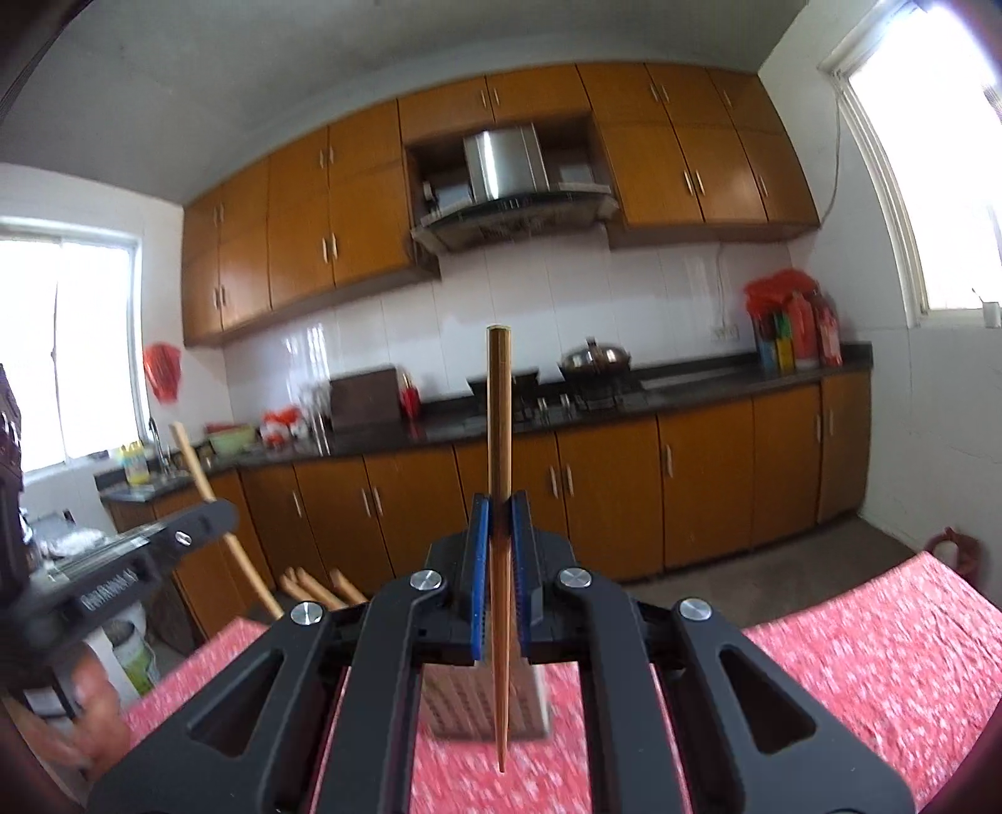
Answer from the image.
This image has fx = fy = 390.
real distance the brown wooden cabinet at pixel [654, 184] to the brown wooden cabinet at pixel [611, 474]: 1210 millimetres.
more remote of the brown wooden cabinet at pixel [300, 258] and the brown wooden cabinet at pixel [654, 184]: The brown wooden cabinet at pixel [300, 258].
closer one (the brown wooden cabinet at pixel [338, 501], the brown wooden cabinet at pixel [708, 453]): The brown wooden cabinet at pixel [708, 453].
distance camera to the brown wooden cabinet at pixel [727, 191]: 1307 millimetres.
